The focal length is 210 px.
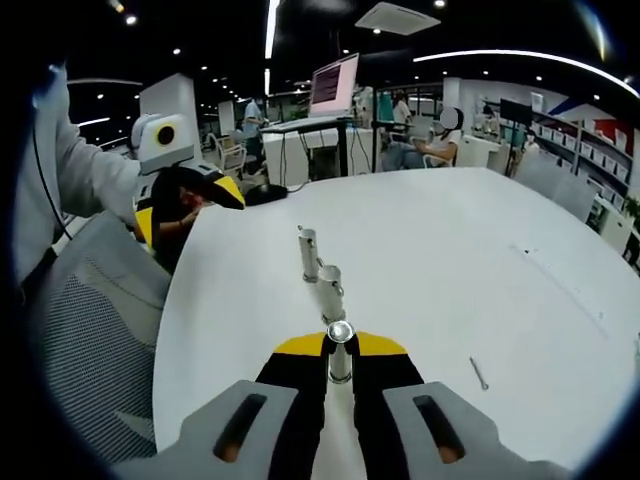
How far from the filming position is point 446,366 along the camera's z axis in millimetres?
149

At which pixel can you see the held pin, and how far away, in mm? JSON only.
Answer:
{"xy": [341, 352], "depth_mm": 107}

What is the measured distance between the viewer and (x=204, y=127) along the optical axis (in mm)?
4047

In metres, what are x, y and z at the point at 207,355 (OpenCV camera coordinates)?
(-0.128, 0.117, 0.166)

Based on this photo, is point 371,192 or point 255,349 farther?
point 371,192

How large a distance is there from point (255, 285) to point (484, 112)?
16.857 ft

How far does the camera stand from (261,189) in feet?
1.534

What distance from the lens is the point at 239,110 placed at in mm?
4449

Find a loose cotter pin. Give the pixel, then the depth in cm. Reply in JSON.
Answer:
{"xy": [478, 373], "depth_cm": 13.3}

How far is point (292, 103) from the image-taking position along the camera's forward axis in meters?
4.607

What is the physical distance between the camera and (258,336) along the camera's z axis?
191mm

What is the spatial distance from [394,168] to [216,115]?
5116 mm

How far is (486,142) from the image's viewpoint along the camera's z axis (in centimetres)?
241.8

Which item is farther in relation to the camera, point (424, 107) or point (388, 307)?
point (424, 107)

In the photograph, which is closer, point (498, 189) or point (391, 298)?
point (391, 298)

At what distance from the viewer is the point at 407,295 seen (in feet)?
0.748

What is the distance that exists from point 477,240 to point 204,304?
1.421 ft

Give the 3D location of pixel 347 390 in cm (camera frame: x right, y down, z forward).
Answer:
(1.3, 12.3, 14.4)

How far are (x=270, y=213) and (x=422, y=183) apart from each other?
16.37 inches
